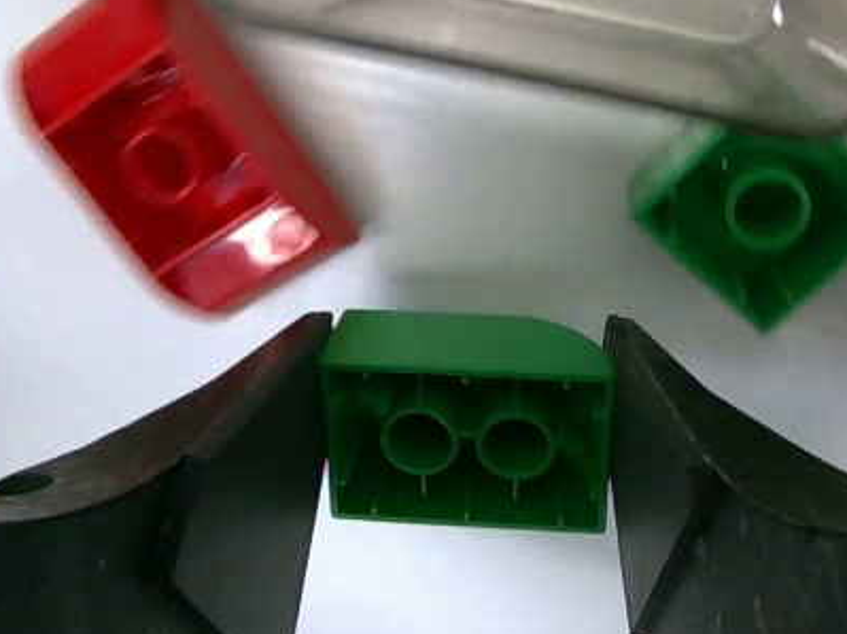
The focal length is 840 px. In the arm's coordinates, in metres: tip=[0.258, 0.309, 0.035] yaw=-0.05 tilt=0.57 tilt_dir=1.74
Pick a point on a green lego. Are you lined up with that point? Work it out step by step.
Green lego: at (465, 418)
Where the gripper would land: (468, 338)
Offset right in the image ~ 0.003 m
Offset up in the image ~ -0.006 m
Image right, in the arm's axes = (cos(yaw), sin(yaw)) = (cos(-0.05), sin(-0.05)) = (0.999, -0.050)
Image up, in the arm's axes = (-sin(yaw), cos(yaw)) = (0.050, 0.999)
Move = offset right * image right + offset up * image up = 0.003 * (0.999, -0.050) + (-0.006) * (0.050, 0.999) = (0.003, -0.006) m
Goal = tip + move = (0.258, 0.309) + (0.003, -0.006) = (0.261, 0.303) m
Length of the move = sqrt(0.003**2 + (-0.006)**2) = 0.007 m
Lined up (within 0.02 m)? 0.007 < 0.02, so yes
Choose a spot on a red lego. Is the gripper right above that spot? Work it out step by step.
Red lego: at (139, 94)
Where the gripper would land: (468, 338)
Offset right in the image ~ -0.054 m
Offset up in the image ~ 0.043 m
Image right, in the arm's axes = (cos(yaw), sin(yaw)) = (cos(-0.05), sin(-0.05)) = (0.999, -0.050)
Image up, in the arm's axes = (-sin(yaw), cos(yaw)) = (0.050, 0.999)
Move = offset right * image right + offset up * image up = -0.054 * (0.999, -0.050) + 0.043 * (0.050, 0.999) = (-0.052, 0.046) m
Goal = tip + move = (0.258, 0.309) + (-0.052, 0.046) = (0.206, 0.355) m
Length of the move = sqrt((-0.052)**2 + 0.046**2) = 0.069 m
Lined up (within 0.02 m)? 0.069 >= 0.02, so no
